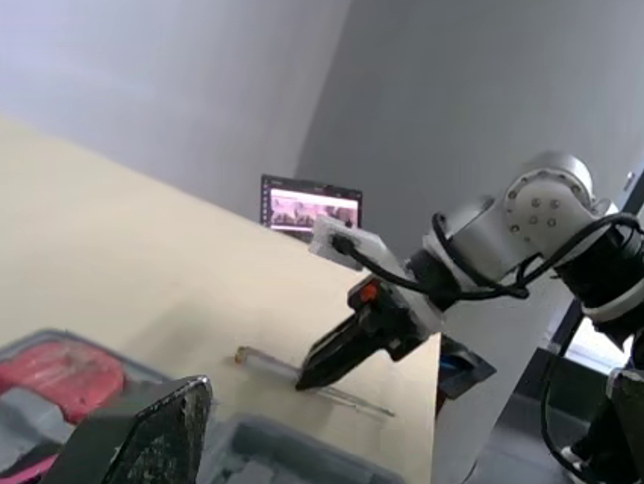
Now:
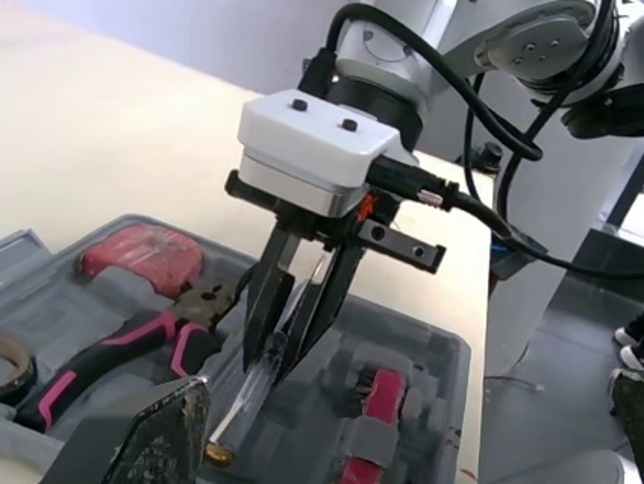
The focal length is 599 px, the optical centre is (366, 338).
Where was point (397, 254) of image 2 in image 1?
moved
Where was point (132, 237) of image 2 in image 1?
[46, 354]
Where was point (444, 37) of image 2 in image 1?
moved
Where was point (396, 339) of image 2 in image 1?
[333, 478]
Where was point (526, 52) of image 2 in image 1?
moved
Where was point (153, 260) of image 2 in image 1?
[67, 382]
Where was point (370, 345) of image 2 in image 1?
out of view
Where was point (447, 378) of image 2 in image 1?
out of view
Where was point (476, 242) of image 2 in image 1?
[424, 367]
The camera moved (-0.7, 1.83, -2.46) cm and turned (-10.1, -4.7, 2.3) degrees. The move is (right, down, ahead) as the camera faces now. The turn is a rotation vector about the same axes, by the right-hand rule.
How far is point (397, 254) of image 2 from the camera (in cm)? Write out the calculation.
Match in image 1: it moved, so can't triangulate
Estimated depth ≈ 25.1 cm
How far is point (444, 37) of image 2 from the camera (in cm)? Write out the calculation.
Match in image 1: it moved, so can't triangulate
Estimated depth ≈ 25.3 cm
